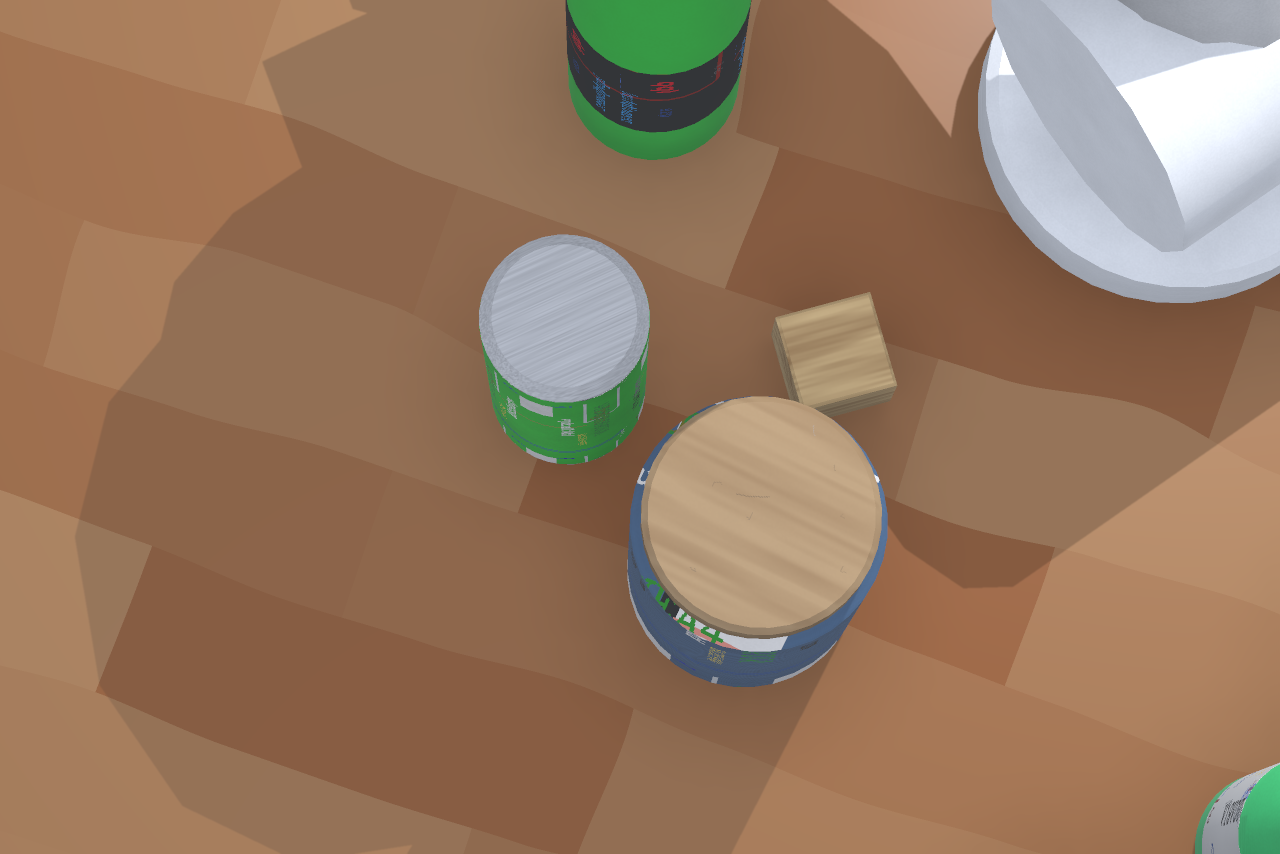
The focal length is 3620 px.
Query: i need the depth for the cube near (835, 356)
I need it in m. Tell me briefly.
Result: Somewhere near 1.22 m.
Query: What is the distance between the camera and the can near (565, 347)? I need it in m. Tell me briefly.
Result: 1.12 m from the camera.
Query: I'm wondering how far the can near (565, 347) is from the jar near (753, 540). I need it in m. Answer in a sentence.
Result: The distance is about 0.08 m.
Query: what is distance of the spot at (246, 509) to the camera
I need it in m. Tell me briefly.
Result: Roughly 1.24 m.
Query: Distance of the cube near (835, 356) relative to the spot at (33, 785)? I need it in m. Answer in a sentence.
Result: It's about 0.31 m.
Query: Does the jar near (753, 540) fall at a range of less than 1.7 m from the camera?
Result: yes
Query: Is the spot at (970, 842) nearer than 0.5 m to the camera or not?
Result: no
